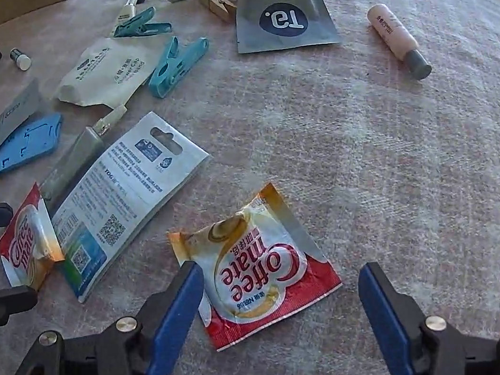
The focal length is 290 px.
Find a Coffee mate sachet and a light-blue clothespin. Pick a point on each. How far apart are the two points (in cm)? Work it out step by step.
Coffee mate sachet: pixel (264, 268), depth ≈ 12.7 cm
Light-blue clothespin: pixel (172, 66), depth ≈ 16.8 cm
Difference in the image plane ≈ 13.1 cm
Depth difference = 16.8 - 12.7 = 4.1 cm
Total distance = √(difference in the image plane² + depth difference²) = √(13.1² + 4.1²) = 13.7 cm
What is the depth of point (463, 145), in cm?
15.4
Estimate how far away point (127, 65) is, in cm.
18.0
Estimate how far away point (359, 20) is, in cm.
20.2
